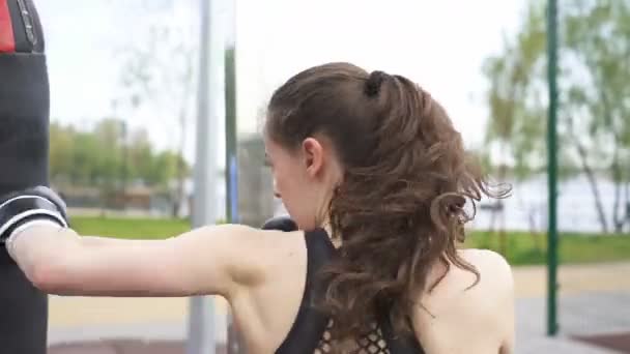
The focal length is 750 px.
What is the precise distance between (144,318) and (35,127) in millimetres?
2669

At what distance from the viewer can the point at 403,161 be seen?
3.14 ft

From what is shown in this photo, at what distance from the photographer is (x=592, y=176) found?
5570 millimetres

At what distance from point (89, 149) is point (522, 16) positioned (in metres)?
3.80

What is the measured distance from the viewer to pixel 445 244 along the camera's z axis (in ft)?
3.25

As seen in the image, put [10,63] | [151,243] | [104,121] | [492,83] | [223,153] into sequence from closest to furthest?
[151,243] < [10,63] < [223,153] < [104,121] < [492,83]

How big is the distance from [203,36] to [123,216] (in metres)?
3.49

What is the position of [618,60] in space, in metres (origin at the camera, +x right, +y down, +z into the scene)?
(2.18, -0.84, 5.40)

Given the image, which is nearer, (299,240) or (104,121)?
(299,240)

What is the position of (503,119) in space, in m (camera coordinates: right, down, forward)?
(1.74, -0.53, 6.98)

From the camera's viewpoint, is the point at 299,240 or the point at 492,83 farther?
the point at 492,83

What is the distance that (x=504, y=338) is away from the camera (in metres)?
1.02

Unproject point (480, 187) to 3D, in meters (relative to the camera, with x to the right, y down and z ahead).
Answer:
(0.24, 0.02, 1.08)

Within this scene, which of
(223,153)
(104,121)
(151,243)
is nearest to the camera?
(151,243)

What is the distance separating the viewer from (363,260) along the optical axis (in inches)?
37.0

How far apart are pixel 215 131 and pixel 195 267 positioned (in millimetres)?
1197

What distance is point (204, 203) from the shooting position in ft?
6.79

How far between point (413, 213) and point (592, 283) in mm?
5283

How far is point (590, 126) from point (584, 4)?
2.85 ft

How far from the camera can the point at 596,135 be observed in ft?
18.2

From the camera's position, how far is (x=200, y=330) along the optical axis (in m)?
2.06

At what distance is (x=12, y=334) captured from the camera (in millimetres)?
1144

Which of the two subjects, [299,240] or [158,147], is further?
[158,147]
